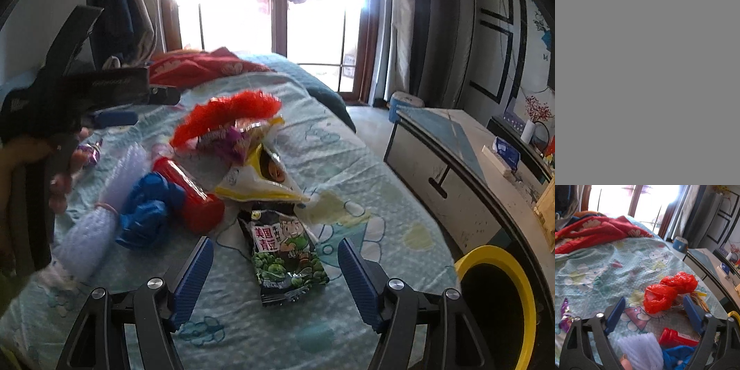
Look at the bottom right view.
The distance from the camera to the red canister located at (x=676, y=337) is 4.6 in.
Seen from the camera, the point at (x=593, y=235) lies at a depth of 9.7 in.
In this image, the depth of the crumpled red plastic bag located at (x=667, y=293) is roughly 6.1 in.
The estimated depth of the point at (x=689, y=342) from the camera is 4.4 in.
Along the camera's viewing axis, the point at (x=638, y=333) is 5.3 in out.
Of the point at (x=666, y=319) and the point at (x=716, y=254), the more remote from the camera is the point at (x=716, y=254).
